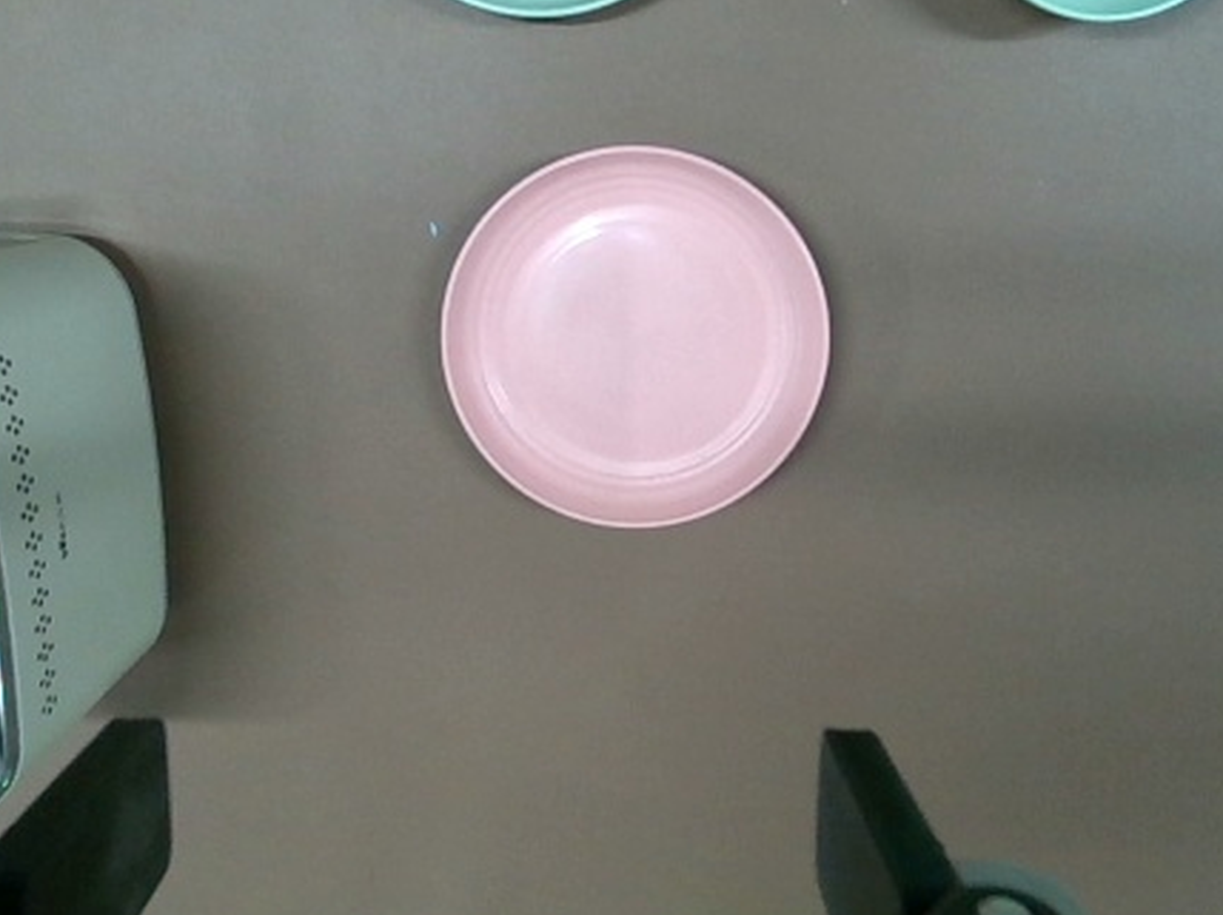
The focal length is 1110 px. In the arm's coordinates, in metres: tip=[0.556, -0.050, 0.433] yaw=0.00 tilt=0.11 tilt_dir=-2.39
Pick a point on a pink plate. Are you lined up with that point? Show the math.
Pink plate: pixel (634, 314)
Spot straight below the gripper: (613, 353)
Gap right in the image: about 0.011 m
Gap up in the image: about 0.021 m
Image right, in the arm's axes = (cos(yaw), sin(yaw)) = (cos(0.00), sin(0.00)) = (1.000, 0.000)
Image up, in the arm's axes = (-sin(yaw), cos(yaw)) = (0.000, 1.000)
Move = gap right * image right + gap up * image up = 0.011 * (1.000, 0.000) + 0.021 * (0.000, 1.000) = (0.011, 0.021) m
New position = tip + move = (0.556, -0.050) + (0.011, 0.021) = (0.567, -0.029) m
Distance to move = sqrt(0.011^2 + 0.021^2) = 0.024 m
Lined up (within 0.02 m)? 0.024 >= 0.02, so no
